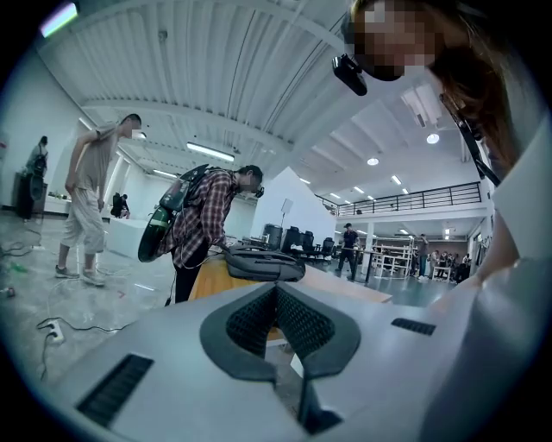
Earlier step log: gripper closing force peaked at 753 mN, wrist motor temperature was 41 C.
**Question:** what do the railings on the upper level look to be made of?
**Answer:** Dark metal, it seems

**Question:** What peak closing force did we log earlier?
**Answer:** 753 mN

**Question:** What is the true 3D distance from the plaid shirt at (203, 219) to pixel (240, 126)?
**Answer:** My estimate is 7.5 ft.

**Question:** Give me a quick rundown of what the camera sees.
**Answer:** A fisheye view of a large, bright indoor space with a white ribbed ceiling and several people around. Someone with a backpack is leaning over a table that has a dark bag on it, and another person stands off to the left. Dark gripper fingers with a textured inner surface are in the foreground, and there's a railed upper level in the back right.

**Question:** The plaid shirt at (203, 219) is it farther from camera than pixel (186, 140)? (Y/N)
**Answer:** N

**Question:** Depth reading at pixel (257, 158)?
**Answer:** It's roughly 11.1 ft from the lens.

